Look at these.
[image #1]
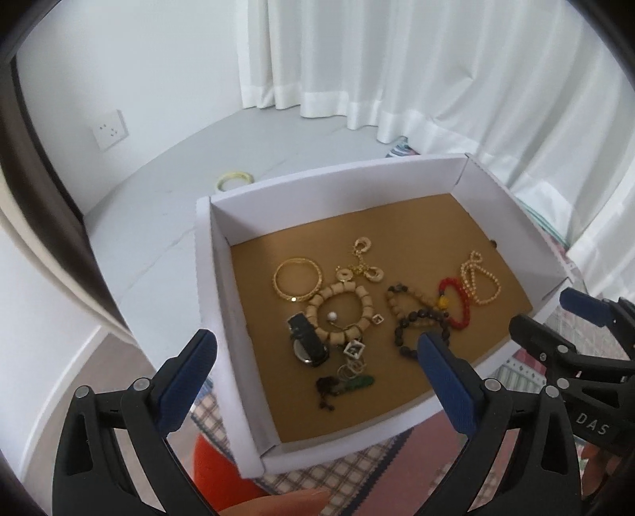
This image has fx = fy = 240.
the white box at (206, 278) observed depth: 218 millimeters
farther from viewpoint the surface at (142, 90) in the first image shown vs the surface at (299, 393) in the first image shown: the surface at (142, 90) in the first image shown
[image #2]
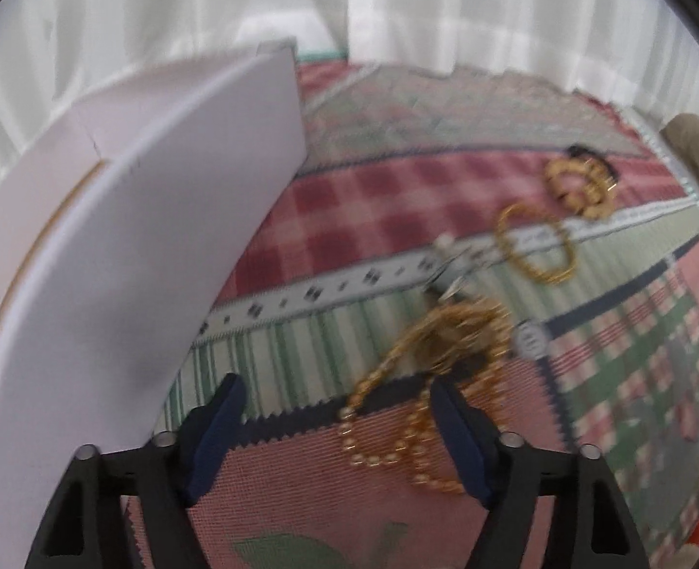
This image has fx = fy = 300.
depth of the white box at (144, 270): 102 millimeters
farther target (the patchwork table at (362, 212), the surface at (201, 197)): the patchwork table at (362, 212)
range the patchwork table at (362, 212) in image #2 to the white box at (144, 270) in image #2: 136 millimeters
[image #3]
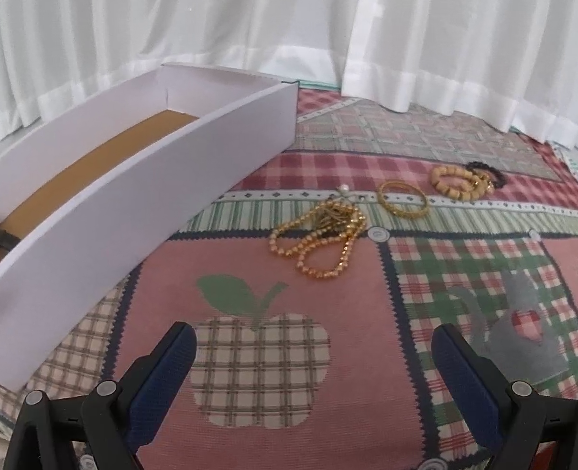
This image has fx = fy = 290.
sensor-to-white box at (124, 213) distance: 230 millimeters
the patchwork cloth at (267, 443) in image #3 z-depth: 161 millimeters
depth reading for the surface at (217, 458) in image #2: 73 millimeters
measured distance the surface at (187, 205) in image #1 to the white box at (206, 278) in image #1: 295 millimeters
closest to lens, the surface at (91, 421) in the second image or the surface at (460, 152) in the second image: the surface at (91, 421) in the second image
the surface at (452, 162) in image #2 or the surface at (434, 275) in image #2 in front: the surface at (434, 275) in image #2
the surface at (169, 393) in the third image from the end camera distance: 63 millimeters
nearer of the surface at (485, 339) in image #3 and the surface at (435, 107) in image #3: the surface at (485, 339) in image #3
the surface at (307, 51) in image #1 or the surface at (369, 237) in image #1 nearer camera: the surface at (369, 237) in image #1
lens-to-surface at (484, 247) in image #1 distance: 369 millimeters
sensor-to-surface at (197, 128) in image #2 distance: 106 millimeters
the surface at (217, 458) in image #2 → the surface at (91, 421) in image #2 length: 67 millimeters
